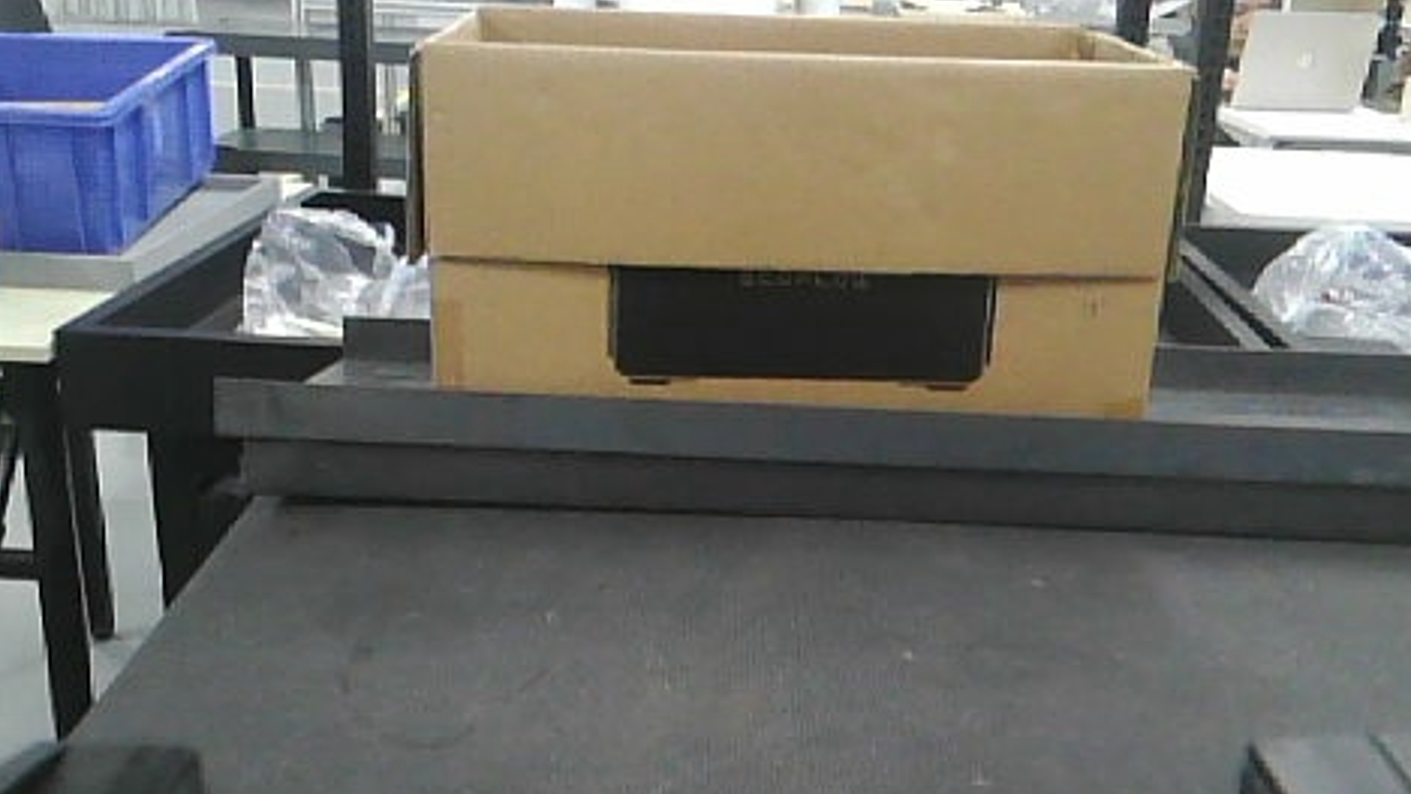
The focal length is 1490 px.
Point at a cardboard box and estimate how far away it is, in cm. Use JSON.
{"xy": [852, 169], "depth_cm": 89.8}
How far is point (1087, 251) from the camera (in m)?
0.926
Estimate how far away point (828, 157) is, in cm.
89.5
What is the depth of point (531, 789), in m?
0.673
